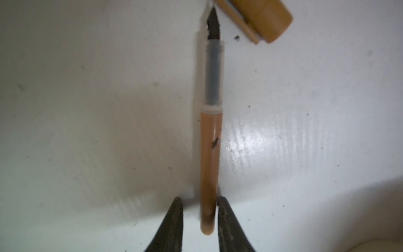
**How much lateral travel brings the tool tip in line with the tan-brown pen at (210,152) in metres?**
right: 0.006 meters

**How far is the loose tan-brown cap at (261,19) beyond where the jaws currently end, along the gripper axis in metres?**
0.012 meters

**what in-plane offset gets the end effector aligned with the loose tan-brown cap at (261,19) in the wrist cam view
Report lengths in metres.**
right: 0.027 meters, up: 0.099 meters

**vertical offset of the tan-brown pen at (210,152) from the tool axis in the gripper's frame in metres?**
up: 0.039 meters

